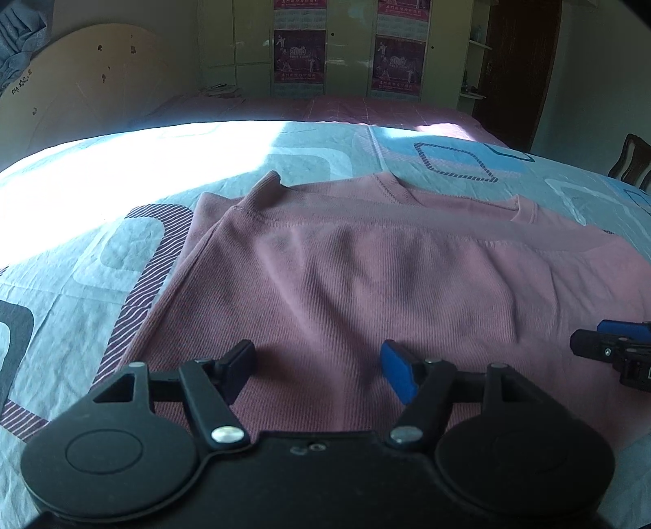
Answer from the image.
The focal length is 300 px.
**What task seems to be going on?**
Someone seems to be handling or folding a piece of clothing on a bed with grippers.

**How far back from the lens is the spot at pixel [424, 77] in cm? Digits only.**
192.3

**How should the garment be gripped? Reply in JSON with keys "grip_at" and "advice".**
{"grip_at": "an edge or corner of the fabric", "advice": "pinch gently, lift slowly and avoid grabbing the bed cover underneath"}

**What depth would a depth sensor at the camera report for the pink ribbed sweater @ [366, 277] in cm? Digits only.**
18.6

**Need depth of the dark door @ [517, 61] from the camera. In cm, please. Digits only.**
195.3

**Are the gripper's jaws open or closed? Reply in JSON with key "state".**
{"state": "open"}

